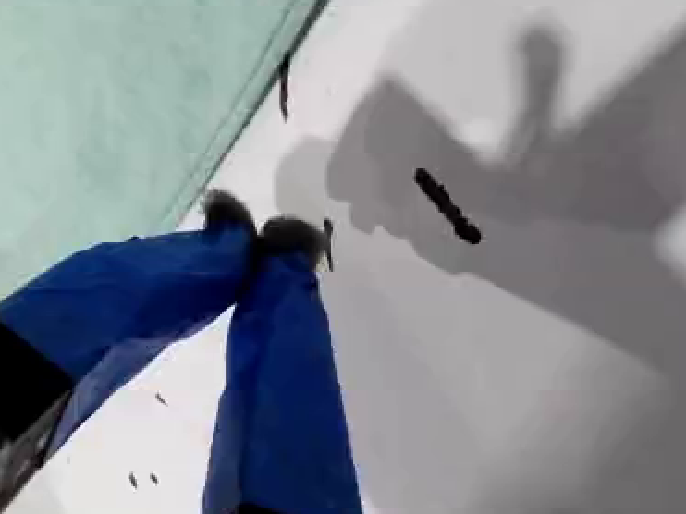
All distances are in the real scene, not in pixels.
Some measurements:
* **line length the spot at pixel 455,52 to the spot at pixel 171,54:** 69 mm
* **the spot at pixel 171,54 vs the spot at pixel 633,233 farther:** the spot at pixel 171,54
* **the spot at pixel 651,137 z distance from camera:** 130 mm
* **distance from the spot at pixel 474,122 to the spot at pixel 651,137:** 28 mm
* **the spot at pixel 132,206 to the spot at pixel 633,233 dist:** 119 mm
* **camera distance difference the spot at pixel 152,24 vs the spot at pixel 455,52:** 45 mm
